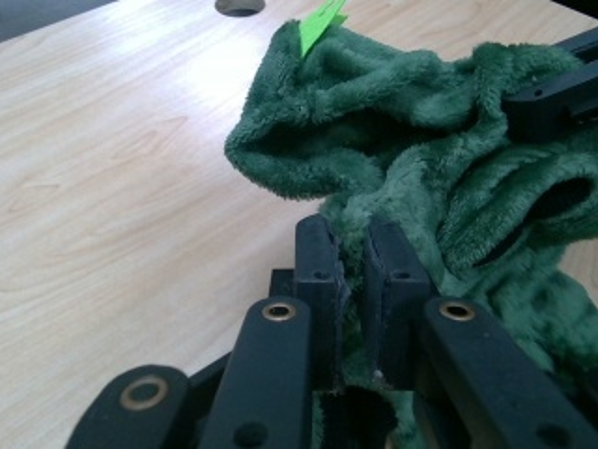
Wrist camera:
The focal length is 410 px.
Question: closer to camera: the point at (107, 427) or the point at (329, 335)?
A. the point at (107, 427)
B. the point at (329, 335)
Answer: A.

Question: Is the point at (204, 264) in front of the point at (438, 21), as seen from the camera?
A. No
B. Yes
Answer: B.

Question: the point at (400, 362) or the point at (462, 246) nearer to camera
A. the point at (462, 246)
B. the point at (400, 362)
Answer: B.

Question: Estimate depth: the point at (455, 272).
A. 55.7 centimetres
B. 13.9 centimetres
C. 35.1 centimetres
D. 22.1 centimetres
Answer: B.

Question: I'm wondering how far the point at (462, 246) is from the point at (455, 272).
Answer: 1.1 centimetres

